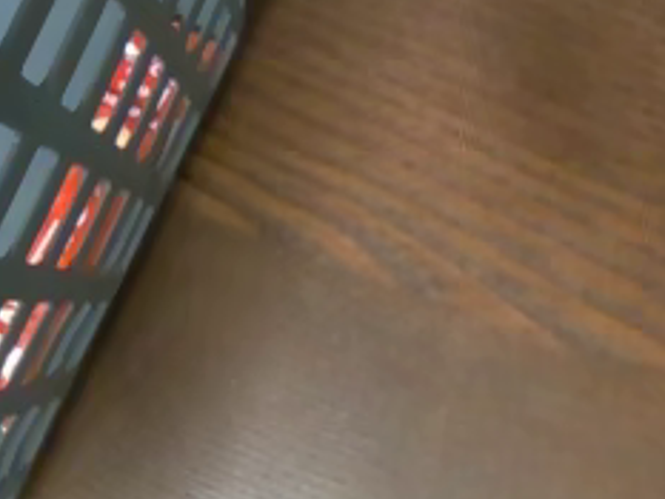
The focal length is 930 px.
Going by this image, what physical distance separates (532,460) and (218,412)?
0.125 m

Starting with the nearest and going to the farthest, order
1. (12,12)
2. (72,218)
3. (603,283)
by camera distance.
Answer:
(12,12) → (72,218) → (603,283)

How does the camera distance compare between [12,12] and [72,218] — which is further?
[72,218]

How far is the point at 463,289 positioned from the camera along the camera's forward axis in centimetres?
36.7

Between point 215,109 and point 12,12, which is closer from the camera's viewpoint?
point 12,12

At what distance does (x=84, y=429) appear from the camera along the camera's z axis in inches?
14.82

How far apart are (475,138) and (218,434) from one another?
156 mm

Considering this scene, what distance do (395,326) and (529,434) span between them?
0.225 feet

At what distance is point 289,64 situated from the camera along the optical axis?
1.262 feet

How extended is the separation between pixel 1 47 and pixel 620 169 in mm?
259

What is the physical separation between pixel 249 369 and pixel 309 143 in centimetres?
9.3

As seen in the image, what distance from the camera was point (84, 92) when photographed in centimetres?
22.2

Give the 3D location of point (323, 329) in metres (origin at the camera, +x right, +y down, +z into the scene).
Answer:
(-0.002, 0.032, 0.371)

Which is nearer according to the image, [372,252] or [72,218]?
[72,218]

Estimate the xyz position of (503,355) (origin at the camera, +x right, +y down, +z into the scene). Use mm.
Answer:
(69, 42, 363)

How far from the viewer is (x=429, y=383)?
365 mm

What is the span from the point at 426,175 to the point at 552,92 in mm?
62

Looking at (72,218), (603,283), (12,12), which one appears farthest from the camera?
(603,283)

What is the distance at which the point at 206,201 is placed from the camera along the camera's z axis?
0.382m

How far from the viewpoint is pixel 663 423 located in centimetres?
35.3

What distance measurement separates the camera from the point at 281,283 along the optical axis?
14.76 inches

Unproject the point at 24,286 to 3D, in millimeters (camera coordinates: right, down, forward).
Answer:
(-74, 10, 241)

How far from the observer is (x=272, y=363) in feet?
1.220
